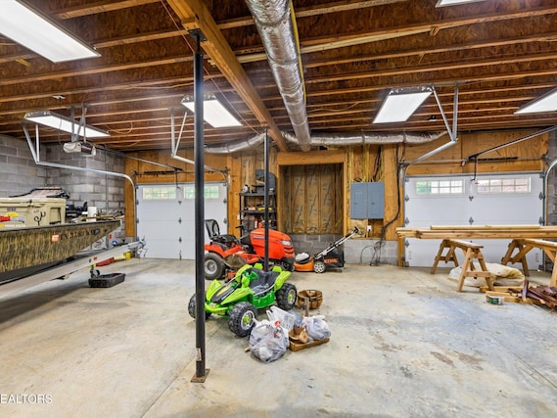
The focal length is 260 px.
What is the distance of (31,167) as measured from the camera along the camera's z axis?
5.57 meters

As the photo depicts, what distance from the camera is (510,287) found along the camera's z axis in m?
3.61

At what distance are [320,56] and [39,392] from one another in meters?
3.62

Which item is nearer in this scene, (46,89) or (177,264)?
(46,89)

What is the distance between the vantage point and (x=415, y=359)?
6.74 ft

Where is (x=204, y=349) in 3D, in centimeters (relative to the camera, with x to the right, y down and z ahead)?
(-53, 101, 185)

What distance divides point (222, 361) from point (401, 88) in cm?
352

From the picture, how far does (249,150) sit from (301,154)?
48.1 inches

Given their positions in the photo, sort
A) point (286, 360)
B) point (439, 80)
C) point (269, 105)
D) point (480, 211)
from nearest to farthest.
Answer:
point (286, 360) < point (439, 80) < point (269, 105) < point (480, 211)

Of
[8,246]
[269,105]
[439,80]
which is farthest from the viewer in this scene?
[269,105]

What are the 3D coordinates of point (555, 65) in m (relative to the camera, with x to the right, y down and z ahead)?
(3.09, -1.61, 2.93)

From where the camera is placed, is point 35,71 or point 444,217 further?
point 444,217

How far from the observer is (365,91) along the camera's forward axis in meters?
3.51

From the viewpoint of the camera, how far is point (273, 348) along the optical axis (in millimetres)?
2052

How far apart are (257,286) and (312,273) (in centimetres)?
220

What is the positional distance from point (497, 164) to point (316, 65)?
469 cm

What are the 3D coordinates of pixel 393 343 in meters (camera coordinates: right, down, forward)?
(1.01, 1.19, 2.31)

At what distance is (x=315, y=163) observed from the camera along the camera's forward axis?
5.98 m

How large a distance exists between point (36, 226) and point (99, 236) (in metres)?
1.09

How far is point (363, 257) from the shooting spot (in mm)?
5616

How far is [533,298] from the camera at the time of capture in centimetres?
324

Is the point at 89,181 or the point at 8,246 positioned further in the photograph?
the point at 89,181

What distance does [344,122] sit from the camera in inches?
187
